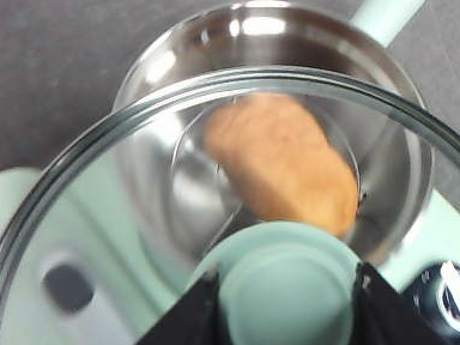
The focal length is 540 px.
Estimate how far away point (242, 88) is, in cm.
18.3
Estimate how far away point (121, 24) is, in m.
0.445
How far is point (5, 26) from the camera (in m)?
0.430
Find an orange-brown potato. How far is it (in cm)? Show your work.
Location: (272, 149)
Opposite edges: (243, 198), (326, 137)
Span in pixels = sqrt((326 - 243)**2 + (198 - 137)**2) = 103 px
True span ~ 5.1 cm
Depth = focal length * true span / span in pixels = 540 * 5.1 / 103 = 26.7 cm
